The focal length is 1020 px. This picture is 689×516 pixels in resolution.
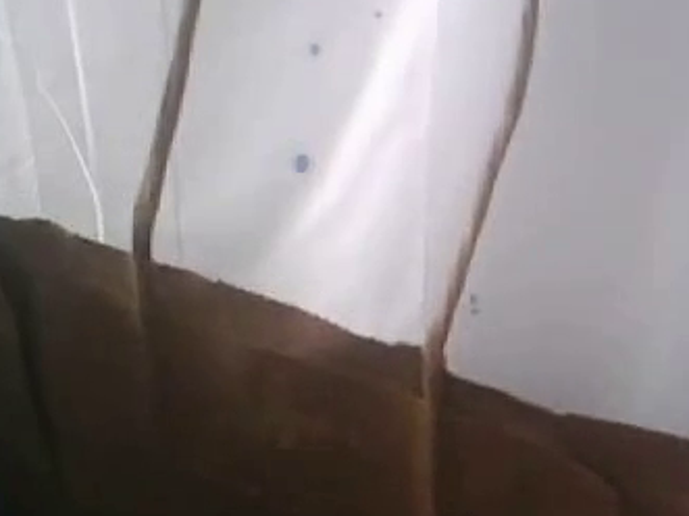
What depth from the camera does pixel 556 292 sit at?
1.754 ft

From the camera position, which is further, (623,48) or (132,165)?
(132,165)

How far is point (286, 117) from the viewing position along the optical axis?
543 millimetres

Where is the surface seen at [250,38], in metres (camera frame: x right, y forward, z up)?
(-0.047, 0.524, 0.111)

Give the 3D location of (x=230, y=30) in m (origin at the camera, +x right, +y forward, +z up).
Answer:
(-0.058, 0.524, 0.115)

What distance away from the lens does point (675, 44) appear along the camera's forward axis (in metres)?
0.441

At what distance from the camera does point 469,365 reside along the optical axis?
57.7 cm

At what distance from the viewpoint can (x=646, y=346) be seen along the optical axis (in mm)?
531

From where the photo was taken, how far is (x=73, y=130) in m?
0.601

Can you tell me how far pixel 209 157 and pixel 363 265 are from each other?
10.5 cm

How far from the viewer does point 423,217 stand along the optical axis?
544 mm

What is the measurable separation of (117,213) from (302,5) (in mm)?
192

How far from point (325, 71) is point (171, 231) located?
15.2cm

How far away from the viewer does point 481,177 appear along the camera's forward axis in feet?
1.703

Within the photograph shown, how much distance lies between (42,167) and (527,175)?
0.982ft

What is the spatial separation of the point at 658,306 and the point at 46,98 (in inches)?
14.09

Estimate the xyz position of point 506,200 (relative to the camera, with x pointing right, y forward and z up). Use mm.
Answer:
(82, 519, 29)

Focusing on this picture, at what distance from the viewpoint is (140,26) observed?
54.1 cm

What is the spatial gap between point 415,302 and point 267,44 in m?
0.162
